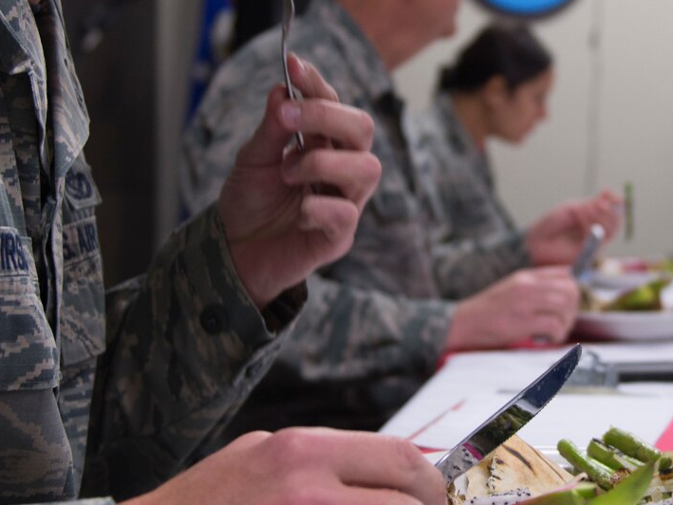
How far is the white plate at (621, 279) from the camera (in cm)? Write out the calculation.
Endpoints: (584, 286), (654, 271)
Real size ≈ 15.7 cm
Size in pixels = √((654 - 584)² + (286 - 271)²) = 72 px
Focal length ≈ 1240 px
Depth = focal length · real size / size in pixels = 1240 · 15.7 / 72 = 270.4 cm
